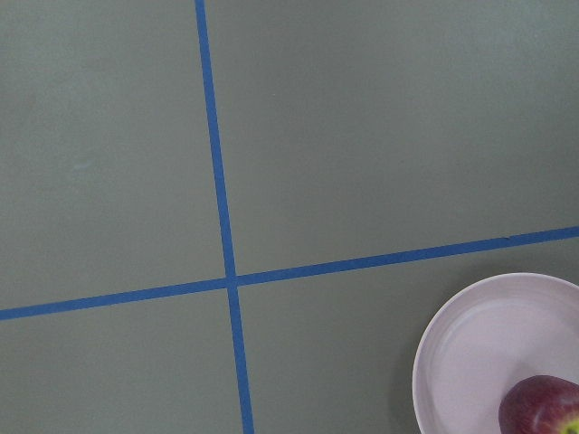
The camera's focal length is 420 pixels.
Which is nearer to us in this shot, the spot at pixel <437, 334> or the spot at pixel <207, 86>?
Closer: the spot at pixel <437, 334>
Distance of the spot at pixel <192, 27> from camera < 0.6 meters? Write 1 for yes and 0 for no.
1
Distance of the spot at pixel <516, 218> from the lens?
It's about 0.406 meters away.
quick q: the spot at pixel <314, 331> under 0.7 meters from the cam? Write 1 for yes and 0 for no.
1
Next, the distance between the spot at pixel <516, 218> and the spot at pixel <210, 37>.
Somewhere around 0.365 meters.
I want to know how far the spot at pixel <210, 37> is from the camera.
It's roughly 0.453 meters from the lens.
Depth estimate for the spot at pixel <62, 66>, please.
I'd estimate 0.458 meters.
